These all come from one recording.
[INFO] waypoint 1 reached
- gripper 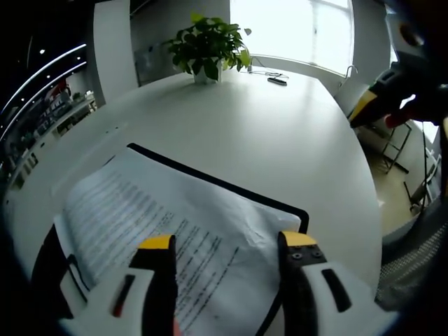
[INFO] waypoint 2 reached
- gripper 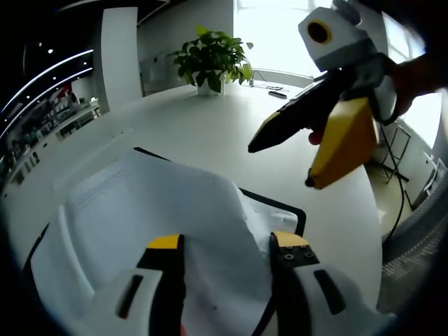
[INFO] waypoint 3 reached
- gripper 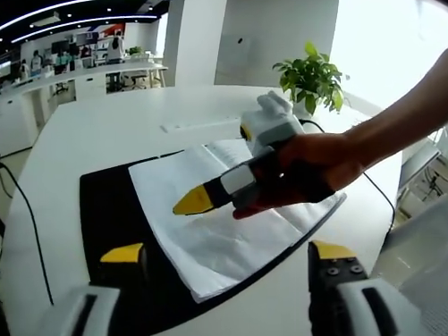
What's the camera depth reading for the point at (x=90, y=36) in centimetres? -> 287.8 centimetres.
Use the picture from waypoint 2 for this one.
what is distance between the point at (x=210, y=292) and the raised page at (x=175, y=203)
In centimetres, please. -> 9.8 centimetres.
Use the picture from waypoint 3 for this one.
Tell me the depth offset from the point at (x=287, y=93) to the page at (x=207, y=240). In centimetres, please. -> -110.5 centimetres.
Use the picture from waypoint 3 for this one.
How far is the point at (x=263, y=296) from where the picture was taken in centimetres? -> 18.7 centimetres.
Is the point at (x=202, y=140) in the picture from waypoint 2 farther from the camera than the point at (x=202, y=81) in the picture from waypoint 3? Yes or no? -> No.
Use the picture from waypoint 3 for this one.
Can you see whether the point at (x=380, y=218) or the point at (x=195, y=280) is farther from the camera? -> The point at (x=380, y=218).
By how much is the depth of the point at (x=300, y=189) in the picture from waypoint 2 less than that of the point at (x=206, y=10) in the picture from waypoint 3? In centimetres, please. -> 191.1 centimetres.
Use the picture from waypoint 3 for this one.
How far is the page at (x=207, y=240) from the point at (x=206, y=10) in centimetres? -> 307.8 centimetres.
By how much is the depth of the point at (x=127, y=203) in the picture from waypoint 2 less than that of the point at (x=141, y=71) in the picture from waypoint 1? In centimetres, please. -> 218.9 centimetres.
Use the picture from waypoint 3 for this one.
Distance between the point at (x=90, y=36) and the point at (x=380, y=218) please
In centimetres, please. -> 553.3 centimetres.
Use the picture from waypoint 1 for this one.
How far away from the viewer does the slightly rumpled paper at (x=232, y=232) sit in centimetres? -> 11.9 centimetres.
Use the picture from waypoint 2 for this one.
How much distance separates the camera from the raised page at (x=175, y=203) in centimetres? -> 15.0 centimetres.
